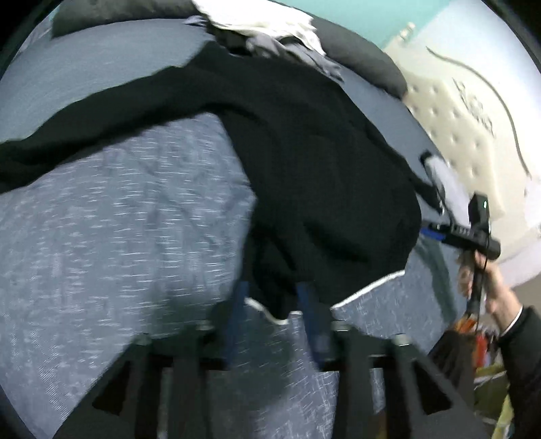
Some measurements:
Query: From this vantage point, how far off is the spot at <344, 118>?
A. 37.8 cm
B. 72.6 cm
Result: A. 37.8 cm
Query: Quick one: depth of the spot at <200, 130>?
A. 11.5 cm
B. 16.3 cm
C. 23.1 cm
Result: C. 23.1 cm
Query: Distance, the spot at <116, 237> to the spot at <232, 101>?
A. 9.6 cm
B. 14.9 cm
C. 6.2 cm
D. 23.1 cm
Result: D. 23.1 cm
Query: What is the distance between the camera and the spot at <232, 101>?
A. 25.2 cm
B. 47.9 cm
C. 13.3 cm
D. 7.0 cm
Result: A. 25.2 cm
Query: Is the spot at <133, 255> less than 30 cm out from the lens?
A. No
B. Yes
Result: B. Yes
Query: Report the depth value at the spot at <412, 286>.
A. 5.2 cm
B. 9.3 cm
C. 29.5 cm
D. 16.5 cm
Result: C. 29.5 cm
